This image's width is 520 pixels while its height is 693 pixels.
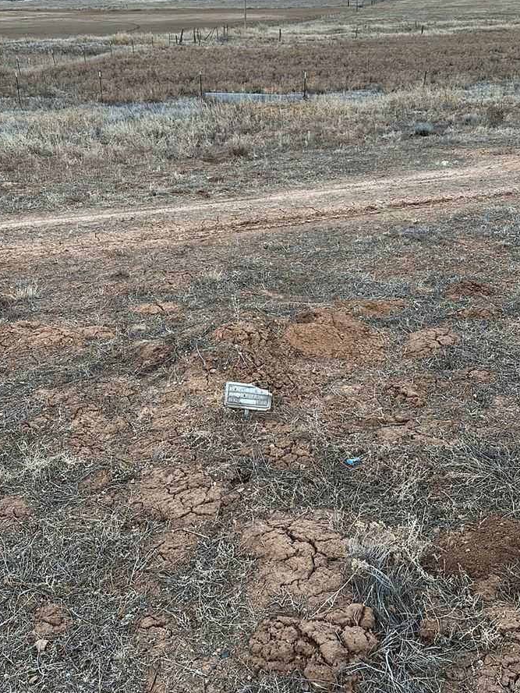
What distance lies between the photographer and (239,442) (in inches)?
167

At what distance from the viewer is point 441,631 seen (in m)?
2.96

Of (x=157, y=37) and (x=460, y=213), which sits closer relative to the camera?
(x=460, y=213)

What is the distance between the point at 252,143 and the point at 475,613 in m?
11.8

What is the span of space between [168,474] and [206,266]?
3731mm

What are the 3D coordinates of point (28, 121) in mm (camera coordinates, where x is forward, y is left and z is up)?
(15514, 5660, 5506)

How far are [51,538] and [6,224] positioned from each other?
21.7 feet

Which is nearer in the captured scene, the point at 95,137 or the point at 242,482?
the point at 242,482

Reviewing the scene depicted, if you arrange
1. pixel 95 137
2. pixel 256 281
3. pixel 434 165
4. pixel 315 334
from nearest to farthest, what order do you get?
pixel 315 334 → pixel 256 281 → pixel 434 165 → pixel 95 137

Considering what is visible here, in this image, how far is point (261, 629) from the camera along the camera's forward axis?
2965 mm

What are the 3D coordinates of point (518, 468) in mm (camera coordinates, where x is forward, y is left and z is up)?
(3964, -1579, -742)

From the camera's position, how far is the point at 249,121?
15.1 m

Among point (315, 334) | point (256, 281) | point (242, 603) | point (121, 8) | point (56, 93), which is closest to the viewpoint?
point (242, 603)

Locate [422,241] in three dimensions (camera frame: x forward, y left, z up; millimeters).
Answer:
(7950, -1995, 1297)

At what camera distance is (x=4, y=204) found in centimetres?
990

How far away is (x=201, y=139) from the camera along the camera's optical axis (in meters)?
13.8

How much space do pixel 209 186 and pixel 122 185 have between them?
1469 millimetres

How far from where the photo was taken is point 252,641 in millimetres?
2919

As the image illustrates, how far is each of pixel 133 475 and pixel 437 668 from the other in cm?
203

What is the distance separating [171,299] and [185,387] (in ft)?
5.90

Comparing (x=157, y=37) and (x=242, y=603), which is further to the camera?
(x=157, y=37)

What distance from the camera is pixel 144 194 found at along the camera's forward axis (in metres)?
10.4

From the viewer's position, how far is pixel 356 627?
293 centimetres
